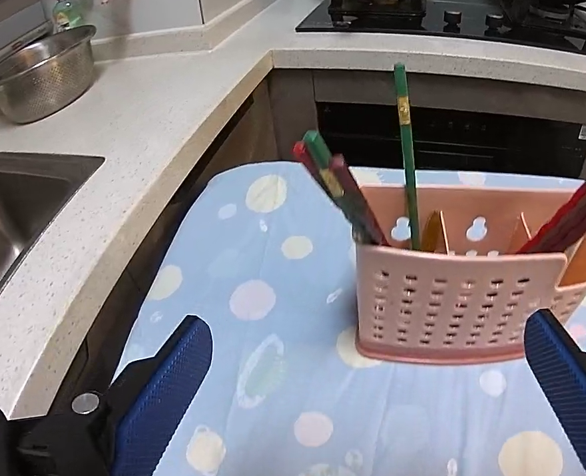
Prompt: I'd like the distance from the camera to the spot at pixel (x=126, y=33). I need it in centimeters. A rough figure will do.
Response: 78cm.

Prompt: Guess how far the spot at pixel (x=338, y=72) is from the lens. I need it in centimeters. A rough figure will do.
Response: 73cm.

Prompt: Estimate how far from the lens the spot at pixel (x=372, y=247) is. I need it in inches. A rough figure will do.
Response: 9in.

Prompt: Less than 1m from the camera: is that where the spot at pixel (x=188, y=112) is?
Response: Yes.

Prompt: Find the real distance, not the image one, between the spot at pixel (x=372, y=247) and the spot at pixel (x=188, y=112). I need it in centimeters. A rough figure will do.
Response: 43cm.

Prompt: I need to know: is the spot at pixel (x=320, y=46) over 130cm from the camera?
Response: No.

